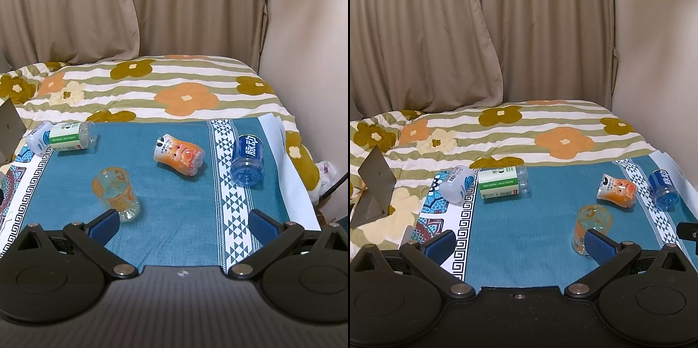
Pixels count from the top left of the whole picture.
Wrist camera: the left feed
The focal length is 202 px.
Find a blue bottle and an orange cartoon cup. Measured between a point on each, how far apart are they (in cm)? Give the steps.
Blue bottle: pixel (247, 161), depth ≈ 34.3 cm
Orange cartoon cup: pixel (179, 155), depth ≈ 35.9 cm
Difference in the image plane ≈ 12.1 cm
Depth difference = 35.9 − 34.3 = 1.6 cm
Total distance = √(difference in the image plane² + depth difference²) = √(12.1² + 1.6²) = 12.2 cm
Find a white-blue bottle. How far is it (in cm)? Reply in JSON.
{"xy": [37, 137], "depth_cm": 39.8}
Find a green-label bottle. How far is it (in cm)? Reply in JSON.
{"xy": [71, 136], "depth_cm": 39.4}
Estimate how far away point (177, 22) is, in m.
1.163
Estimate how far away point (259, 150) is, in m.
0.359
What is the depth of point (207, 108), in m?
0.843
